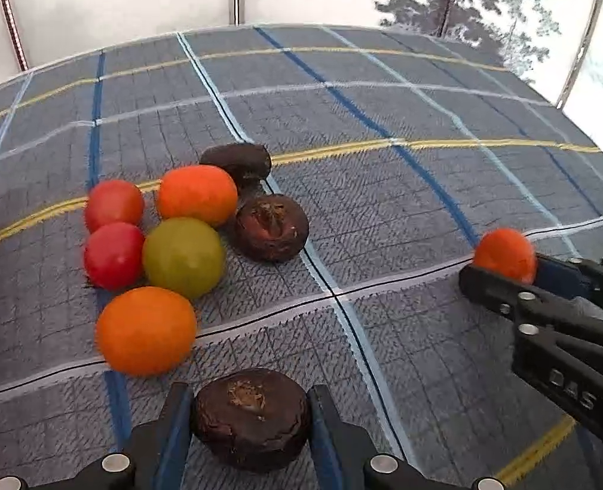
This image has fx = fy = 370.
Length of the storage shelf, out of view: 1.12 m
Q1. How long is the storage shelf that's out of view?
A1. The storage shelf is 1.12 m long.

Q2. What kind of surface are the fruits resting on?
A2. A grey plaid cloth

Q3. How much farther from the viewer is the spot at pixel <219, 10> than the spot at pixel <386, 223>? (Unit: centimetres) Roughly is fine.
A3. 48 centimetres.

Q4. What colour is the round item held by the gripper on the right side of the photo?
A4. It is orange-red.

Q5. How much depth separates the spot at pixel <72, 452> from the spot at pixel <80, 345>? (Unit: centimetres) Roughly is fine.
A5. 3 centimetres.

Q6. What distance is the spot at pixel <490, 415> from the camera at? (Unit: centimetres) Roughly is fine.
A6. 14 centimetres.

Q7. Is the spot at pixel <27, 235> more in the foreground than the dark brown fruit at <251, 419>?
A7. No.

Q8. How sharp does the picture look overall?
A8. Slightly soft and grainy

